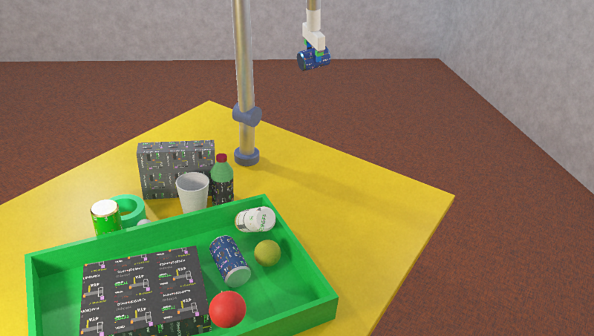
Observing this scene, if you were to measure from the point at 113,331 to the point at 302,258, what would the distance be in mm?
440

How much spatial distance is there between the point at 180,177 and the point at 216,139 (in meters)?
0.40

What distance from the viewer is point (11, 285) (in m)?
1.08

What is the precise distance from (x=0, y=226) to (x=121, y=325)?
1.815 feet

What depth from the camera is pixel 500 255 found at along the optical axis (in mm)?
2300

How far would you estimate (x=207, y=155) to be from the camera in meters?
1.31

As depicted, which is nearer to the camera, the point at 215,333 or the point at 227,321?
the point at 227,321

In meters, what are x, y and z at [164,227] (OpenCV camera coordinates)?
(-0.339, 0.152, 1.187)

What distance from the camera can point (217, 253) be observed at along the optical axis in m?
1.13

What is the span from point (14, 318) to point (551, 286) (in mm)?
2134

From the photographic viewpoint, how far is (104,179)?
4.688ft

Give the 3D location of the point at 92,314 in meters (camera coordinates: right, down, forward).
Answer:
(-0.420, 0.300, 0.951)

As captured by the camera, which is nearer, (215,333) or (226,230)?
(215,333)

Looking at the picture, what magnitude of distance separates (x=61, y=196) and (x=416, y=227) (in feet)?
3.39

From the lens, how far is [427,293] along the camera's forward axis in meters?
2.07

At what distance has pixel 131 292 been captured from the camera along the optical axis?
1002mm

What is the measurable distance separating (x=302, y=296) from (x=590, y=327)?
1.55 meters

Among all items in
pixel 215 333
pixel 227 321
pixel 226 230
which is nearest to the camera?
pixel 227 321

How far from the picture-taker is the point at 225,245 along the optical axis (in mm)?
1134

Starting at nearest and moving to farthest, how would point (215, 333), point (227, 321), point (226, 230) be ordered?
1. point (227, 321)
2. point (215, 333)
3. point (226, 230)

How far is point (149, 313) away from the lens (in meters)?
0.96

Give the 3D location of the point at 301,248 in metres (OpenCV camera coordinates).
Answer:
(0.010, 0.197, 1.132)
